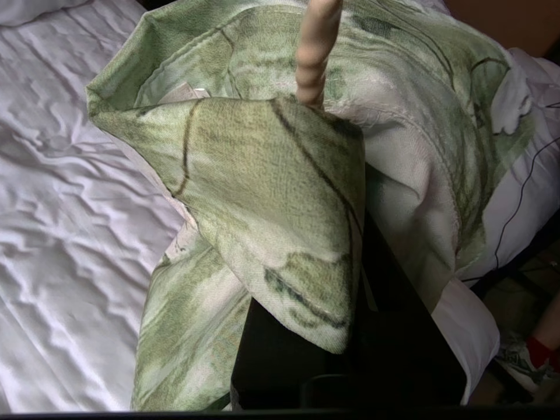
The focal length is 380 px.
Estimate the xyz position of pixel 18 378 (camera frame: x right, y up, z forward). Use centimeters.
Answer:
(-25.7, -16.6, 36.3)

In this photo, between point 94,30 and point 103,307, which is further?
point 94,30

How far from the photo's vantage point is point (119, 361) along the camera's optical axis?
0.399 meters

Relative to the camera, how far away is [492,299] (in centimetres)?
143.3

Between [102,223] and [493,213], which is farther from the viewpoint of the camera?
[493,213]

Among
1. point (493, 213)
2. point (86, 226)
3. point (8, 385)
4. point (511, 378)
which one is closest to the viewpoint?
point (8, 385)

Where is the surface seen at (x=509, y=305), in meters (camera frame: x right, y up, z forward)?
(0.893, -0.373, 1.428)

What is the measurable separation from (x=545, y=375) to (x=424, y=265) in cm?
144.7

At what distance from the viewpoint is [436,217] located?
4.37 inches

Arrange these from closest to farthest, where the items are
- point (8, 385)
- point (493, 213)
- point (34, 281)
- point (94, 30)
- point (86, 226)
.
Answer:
point (8, 385) → point (34, 281) → point (86, 226) → point (94, 30) → point (493, 213)

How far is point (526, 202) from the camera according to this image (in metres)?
1.034

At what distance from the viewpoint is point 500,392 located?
1234 mm

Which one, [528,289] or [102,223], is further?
[528,289]

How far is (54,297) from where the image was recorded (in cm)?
42.3

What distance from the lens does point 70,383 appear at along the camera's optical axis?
0.374 meters

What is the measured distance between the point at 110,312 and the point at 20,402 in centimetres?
11.4

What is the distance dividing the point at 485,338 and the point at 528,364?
80.3cm

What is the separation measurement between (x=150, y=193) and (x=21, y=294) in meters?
0.212

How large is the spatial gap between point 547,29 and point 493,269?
5.127 ft

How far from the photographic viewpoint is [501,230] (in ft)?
3.516

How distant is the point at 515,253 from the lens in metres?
1.127

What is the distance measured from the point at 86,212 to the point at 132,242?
7.8 centimetres

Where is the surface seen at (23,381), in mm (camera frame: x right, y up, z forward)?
(-252, -169, 363)
